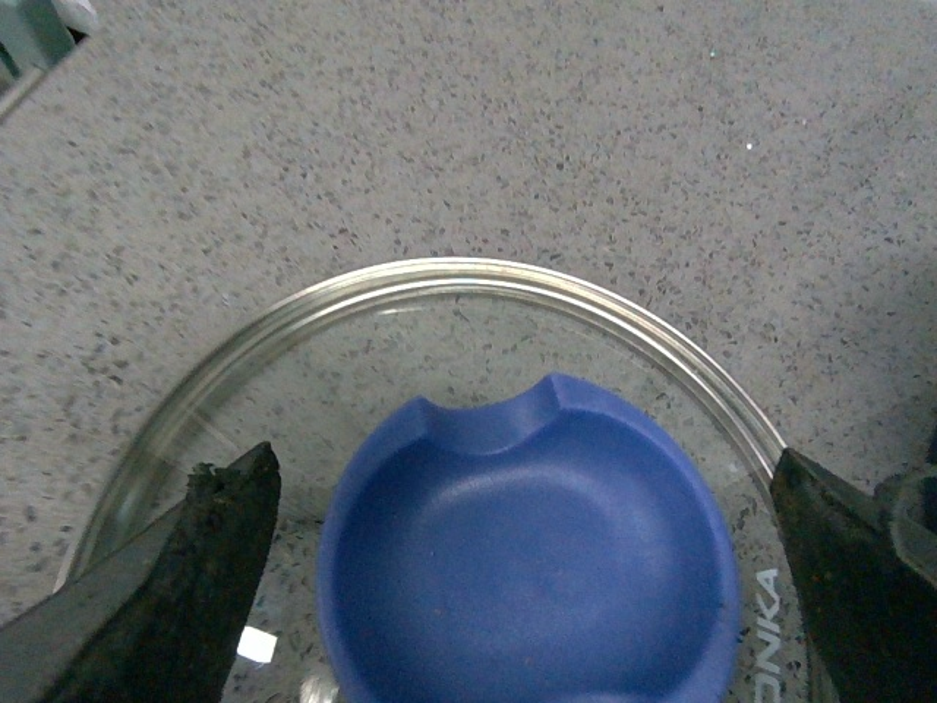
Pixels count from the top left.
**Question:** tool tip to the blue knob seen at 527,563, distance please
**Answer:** 18 mm

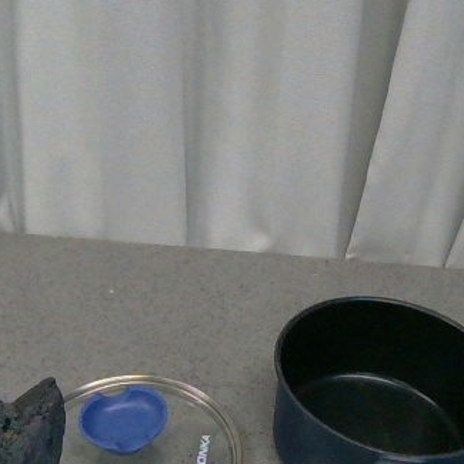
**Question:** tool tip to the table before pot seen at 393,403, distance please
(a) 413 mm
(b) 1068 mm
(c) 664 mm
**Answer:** a

